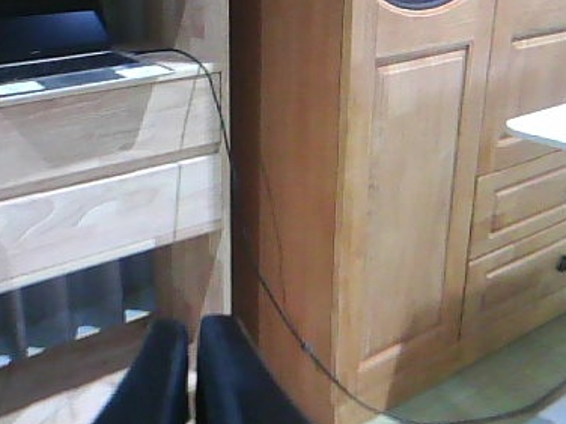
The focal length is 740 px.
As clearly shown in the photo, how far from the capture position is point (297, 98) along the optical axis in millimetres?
1405

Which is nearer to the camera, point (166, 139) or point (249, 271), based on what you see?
point (166, 139)

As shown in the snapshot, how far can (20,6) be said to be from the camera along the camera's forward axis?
1.262 m

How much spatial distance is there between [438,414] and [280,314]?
38.8 cm

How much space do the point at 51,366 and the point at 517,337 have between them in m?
1.086

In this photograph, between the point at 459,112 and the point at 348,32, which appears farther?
the point at 459,112

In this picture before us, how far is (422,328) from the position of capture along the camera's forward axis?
1582 mm

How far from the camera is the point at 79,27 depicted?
1323 mm

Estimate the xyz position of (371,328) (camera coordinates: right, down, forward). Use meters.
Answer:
(0.165, 0.222, 1.465)

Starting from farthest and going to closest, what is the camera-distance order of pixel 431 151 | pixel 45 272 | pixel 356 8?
pixel 431 151 > pixel 356 8 > pixel 45 272

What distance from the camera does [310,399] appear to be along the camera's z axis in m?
1.524

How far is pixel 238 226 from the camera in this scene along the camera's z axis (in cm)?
150.7

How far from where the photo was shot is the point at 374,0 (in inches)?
50.53

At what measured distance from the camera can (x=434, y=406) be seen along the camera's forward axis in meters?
1.623

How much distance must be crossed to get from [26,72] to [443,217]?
2.738 feet

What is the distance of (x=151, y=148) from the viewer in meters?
1.204

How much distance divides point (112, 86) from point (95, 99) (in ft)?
0.208

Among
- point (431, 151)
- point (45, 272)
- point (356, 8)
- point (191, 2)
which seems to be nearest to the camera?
point (45, 272)

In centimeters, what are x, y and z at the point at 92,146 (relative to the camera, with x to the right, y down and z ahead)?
(-29.7, -10.2, 113.8)

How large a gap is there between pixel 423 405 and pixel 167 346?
1604 mm

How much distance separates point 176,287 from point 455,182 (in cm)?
58.6

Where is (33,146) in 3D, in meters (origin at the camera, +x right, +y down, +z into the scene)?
(-0.393, -0.103, 1.143)

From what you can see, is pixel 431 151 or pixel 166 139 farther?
pixel 431 151
